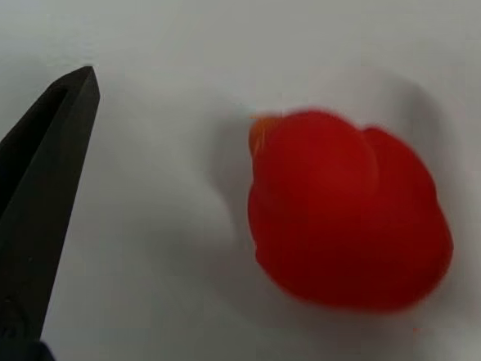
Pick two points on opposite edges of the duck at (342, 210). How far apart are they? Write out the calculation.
Physical size ≈ 4.8 cm
Edge pixels: (247, 208), (442, 213)
Apparent size = √((442 - 247)² + (213 - 208)²) = 195 px
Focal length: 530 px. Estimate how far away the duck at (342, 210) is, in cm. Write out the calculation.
Distance from the camera = focal length × physical size / apparent size = 530 × 4.8 / 195 = 13.0 cm
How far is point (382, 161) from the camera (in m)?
0.131
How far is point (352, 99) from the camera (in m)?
0.155
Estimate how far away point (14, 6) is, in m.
0.188
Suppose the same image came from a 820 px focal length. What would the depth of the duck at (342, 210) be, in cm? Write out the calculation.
Distance from the camera = focal length × physical size / apparent size = 820 × 4.8 / 195 = 20.2 cm
